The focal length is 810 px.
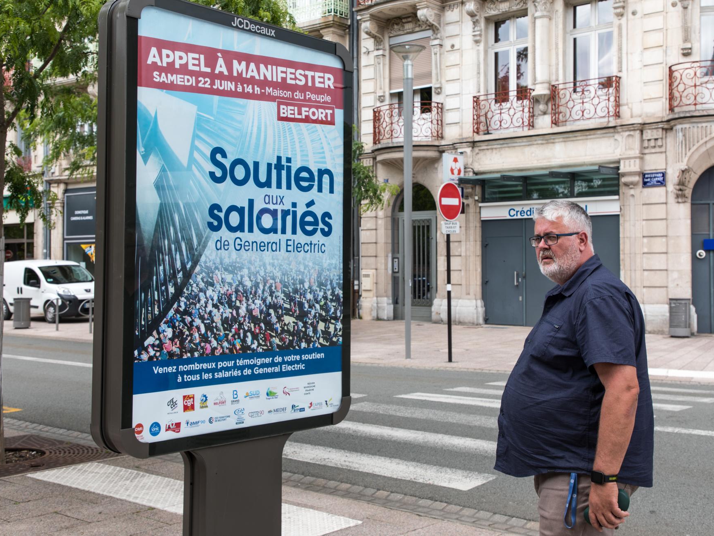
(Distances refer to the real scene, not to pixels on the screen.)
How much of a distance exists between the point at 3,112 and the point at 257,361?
189 inches

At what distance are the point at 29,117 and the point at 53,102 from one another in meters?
0.70

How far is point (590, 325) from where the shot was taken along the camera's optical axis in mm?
2810

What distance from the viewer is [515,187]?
21.3 metres

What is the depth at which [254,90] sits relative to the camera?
3.44 m

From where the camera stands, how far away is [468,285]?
21.9 metres

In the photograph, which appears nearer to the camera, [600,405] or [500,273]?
[600,405]

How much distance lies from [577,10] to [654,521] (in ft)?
58.2

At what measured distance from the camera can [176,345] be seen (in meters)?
3.16

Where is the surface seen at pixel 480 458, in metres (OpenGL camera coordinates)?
(1.05, -1.62, -6.90)

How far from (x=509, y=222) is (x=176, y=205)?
18.9 meters

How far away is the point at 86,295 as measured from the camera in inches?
979

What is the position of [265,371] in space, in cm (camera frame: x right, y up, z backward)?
(-39, -45, -349)

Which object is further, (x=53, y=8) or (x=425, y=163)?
(x=425, y=163)

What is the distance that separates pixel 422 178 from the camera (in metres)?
23.0

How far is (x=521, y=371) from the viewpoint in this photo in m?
3.06

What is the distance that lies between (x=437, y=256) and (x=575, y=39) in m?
6.68

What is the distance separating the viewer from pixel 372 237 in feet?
78.3

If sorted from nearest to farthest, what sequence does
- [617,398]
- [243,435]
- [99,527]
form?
[617,398] → [243,435] → [99,527]

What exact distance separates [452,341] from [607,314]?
15.3 metres

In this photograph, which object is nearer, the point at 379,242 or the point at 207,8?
the point at 207,8

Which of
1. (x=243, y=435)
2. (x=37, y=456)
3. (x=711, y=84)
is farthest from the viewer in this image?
(x=711, y=84)

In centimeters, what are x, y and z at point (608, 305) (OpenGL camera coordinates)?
(87, -13, -283)
